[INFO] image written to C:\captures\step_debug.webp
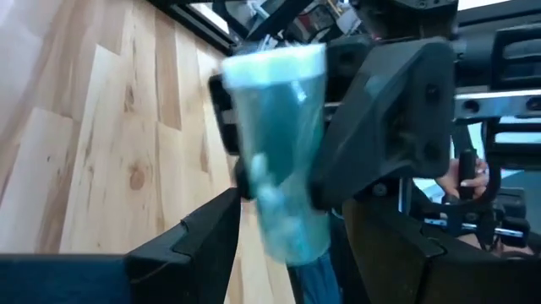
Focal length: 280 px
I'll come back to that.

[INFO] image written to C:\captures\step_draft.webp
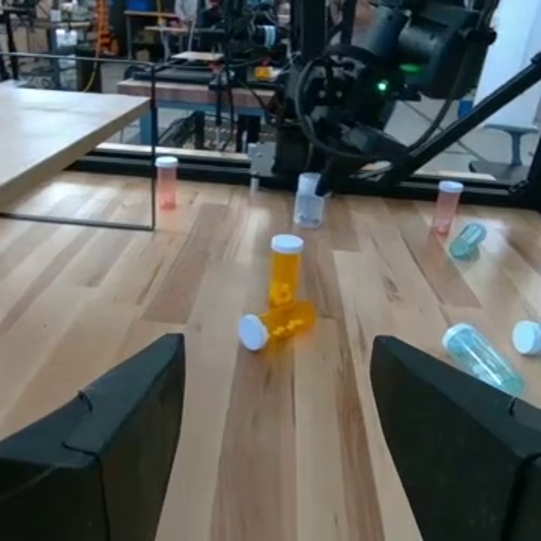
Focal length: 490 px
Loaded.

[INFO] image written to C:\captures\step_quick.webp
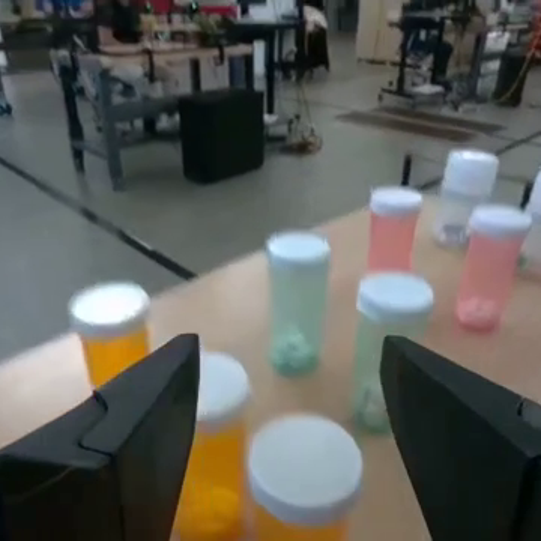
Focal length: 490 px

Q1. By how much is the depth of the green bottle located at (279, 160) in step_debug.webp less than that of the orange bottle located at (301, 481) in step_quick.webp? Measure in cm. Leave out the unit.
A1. 2.1

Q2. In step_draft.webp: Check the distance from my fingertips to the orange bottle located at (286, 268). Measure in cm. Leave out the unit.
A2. 30.9

